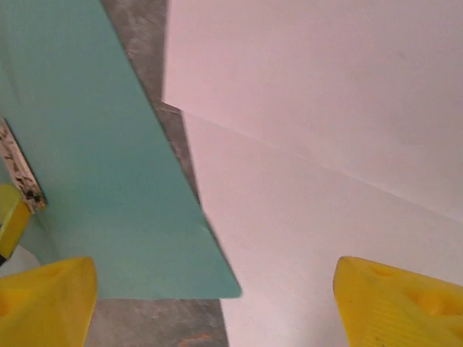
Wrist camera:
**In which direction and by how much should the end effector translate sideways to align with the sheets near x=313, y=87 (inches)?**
right: 1.5 in

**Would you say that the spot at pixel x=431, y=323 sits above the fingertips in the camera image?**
no

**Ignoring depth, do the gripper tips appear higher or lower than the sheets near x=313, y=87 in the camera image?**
lower

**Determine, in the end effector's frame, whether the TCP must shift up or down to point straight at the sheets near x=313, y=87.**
up

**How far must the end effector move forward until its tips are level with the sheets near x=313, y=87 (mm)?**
about 49 mm

